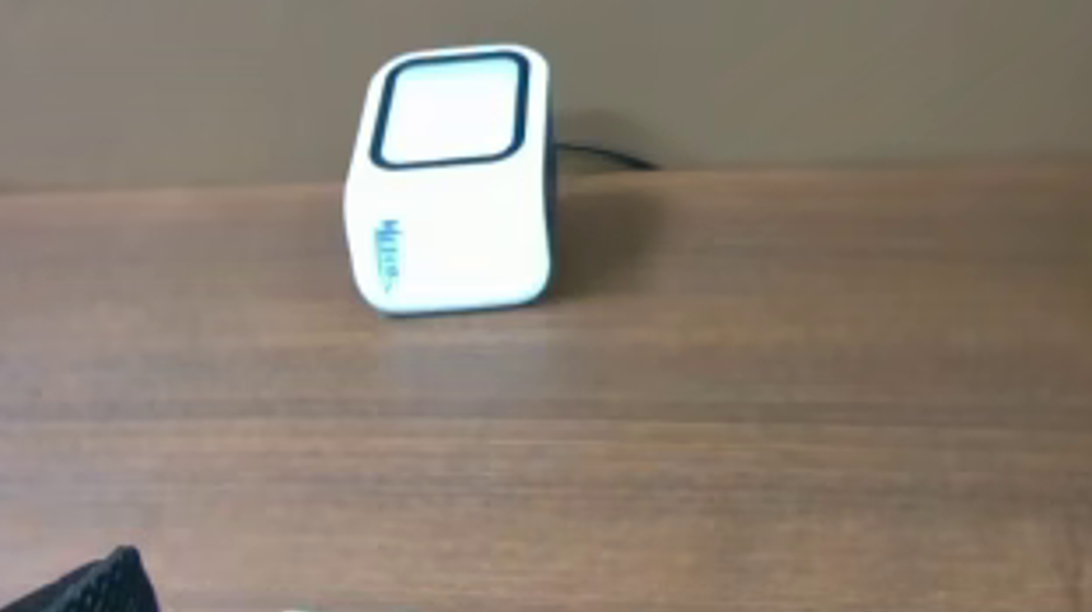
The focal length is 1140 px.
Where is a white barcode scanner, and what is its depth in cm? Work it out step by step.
Location: (453, 173)
Endpoints: (348, 180), (554, 180)
Apparent span = 554 - 348 = 206 px
Real span: about 9.4 cm
Depth = focal length * real span / apparent span = 1140 * 9.4 / 206 = 52.0 cm
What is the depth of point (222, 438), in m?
0.45
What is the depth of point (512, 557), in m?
0.37
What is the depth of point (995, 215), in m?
0.56
